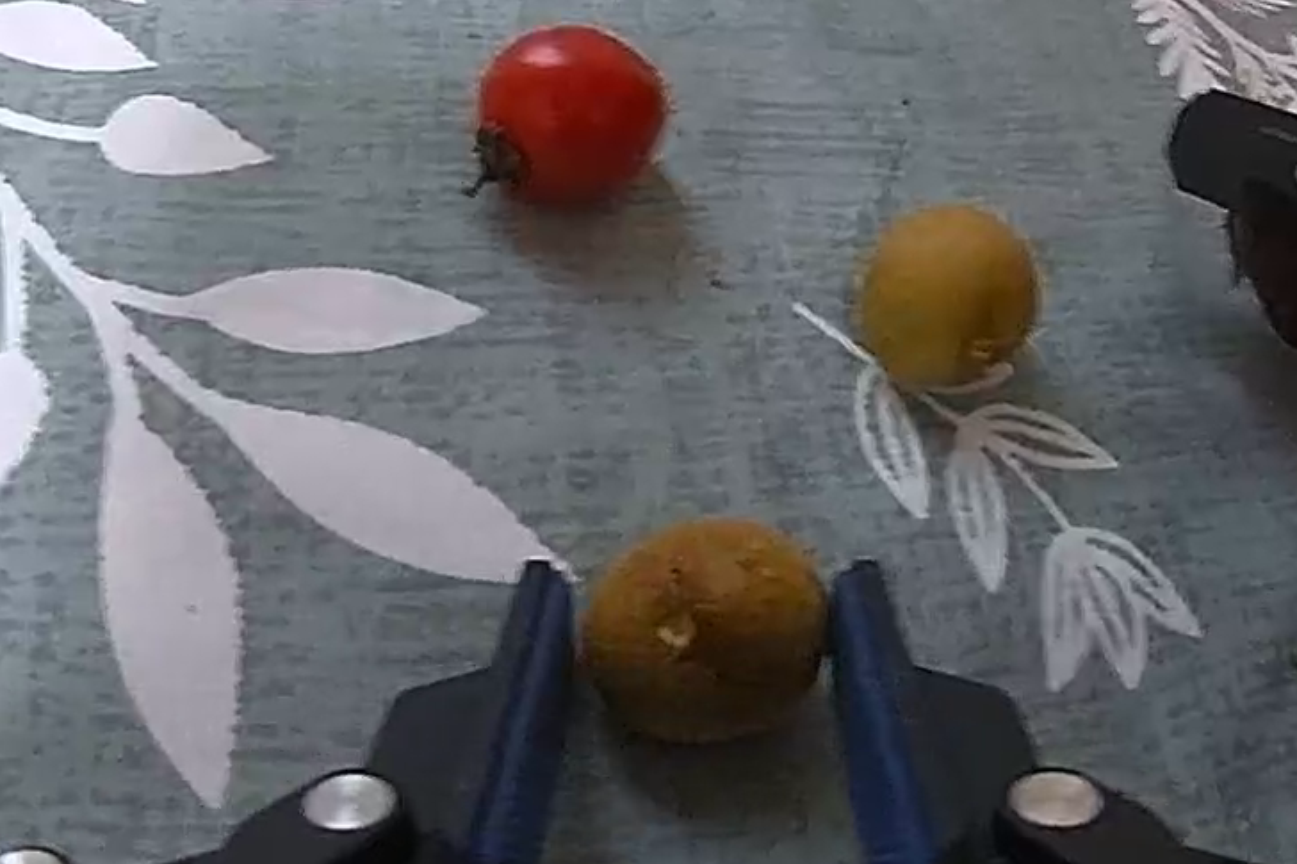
If a robot misplaced the yellow fruit at x=950, y=298 onto the small brown-yellow fruit at x=706, y=663's location, which direction in the image fixes it, right or left?
right
If the picture were reflected across its vertical centre line, is the yellow fruit at x=950, y=298 then to the right or left of the red tomato at x=572, y=114?
left
